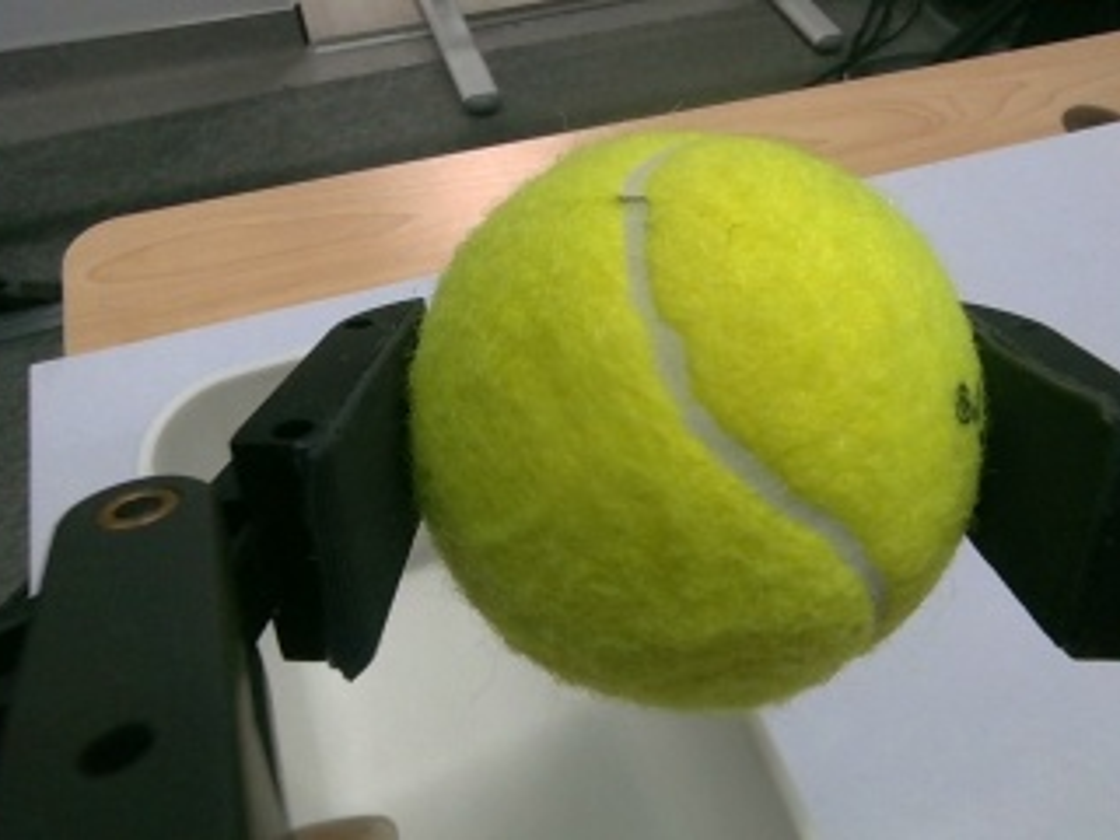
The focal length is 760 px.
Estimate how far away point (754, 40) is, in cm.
177.2
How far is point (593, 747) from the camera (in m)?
0.22
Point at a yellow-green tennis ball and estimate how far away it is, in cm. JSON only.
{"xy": [698, 386], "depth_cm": 7.3}
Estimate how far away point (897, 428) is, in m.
0.08
